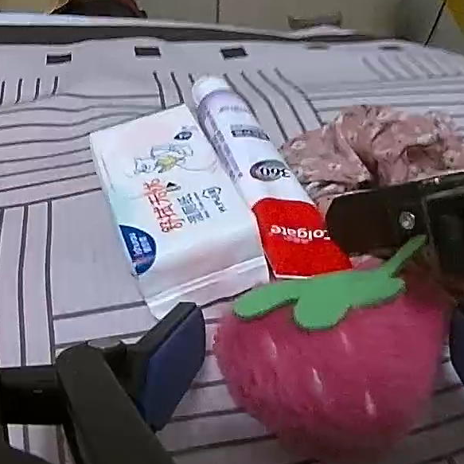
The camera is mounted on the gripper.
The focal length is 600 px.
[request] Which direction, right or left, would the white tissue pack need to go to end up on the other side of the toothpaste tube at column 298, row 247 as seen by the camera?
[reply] Right.
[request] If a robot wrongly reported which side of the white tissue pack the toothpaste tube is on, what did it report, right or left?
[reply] Left.
